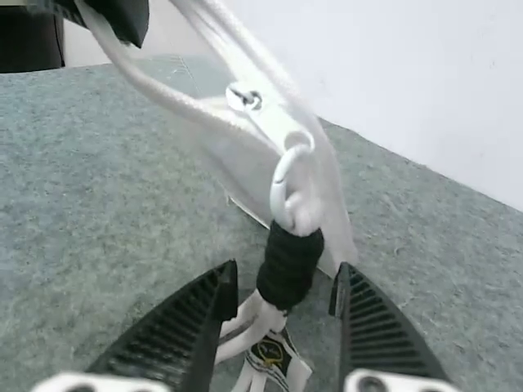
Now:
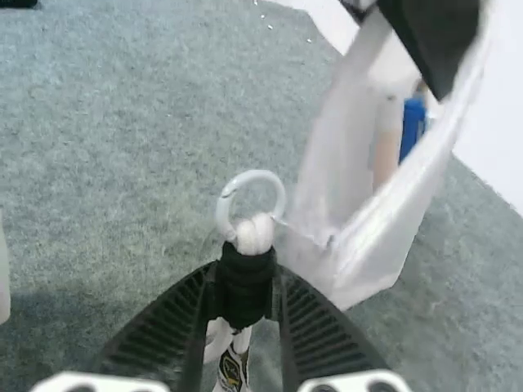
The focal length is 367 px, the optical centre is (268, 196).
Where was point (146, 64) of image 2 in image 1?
[34, 149]
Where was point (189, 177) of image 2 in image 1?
[95, 255]
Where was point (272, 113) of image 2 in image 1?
[183, 159]
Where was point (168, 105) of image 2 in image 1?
[63, 184]
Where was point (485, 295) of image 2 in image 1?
[450, 277]
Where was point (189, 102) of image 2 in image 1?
[87, 174]
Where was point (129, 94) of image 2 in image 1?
[16, 185]
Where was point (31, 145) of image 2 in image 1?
out of view
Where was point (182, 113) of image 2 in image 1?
[80, 187]
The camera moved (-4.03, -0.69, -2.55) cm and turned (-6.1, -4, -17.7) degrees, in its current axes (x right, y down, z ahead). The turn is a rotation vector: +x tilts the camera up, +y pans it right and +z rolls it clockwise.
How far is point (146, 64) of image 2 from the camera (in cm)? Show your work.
Same point in image 1: (34, 149)
Lens distortion: small
Corrected for the turn = (34, 149) rotated by (6.1, 4, 17.7) degrees = (93, 47)
Parallax in x = 93 − 146 = -53 px
Pixels from centre = 93 − 268 = -175 px
Depth = (focal length × move right − pixels from centre × move ahead) ÷ parallax = (367 × (-4.03) − (-175) × (-2.55)) ÷ (-53) = (-1479.01 − 446.25) ÷ (-53) = -1925.26 ÷ (-53) = 36.3 cm
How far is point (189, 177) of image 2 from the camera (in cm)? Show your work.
Same point in image 1: (95, 255)
Lens distortion: small
Corrected for the turn = (95, 255) rotated by (6.1, 4, 17.7) degrees = (122, 165)
Parallax in x = 122 − 189 = -67 px
Pixels from centre = 122 − 268 = -146 px
Depth = (focal length × move right − pixels from centre × move ahead) ÷ parallax = (367 × (-4.03) − (-146) × (-2.55)) ÷ (-67) = (-1479.01 − 372.3) ÷ (-67) = -1851.31 ÷ (-67) = 27.6 cm
